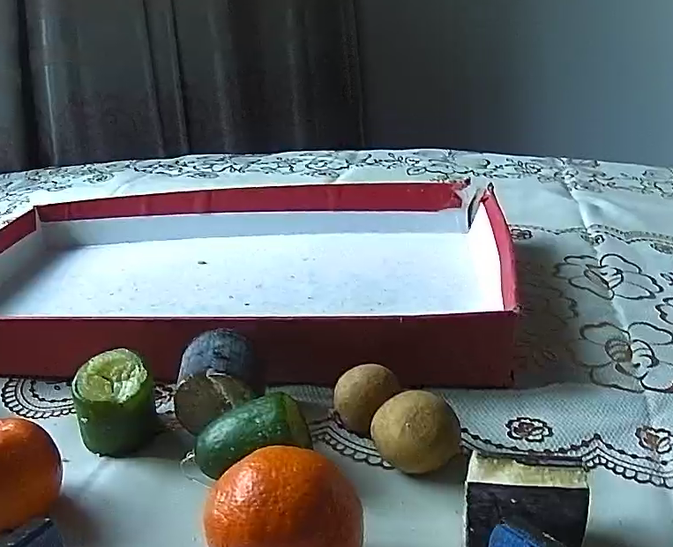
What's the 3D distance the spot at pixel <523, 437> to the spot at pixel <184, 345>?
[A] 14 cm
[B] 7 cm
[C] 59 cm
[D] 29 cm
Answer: A
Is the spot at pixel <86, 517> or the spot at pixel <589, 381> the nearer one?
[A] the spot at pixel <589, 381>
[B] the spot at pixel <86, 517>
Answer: B
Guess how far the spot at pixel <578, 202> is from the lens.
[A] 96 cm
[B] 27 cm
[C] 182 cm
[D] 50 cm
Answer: D
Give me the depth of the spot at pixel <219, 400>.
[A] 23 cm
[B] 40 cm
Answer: A
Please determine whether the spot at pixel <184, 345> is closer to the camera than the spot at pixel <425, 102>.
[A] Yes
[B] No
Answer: A
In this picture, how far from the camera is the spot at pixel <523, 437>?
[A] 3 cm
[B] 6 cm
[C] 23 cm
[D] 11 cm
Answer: C
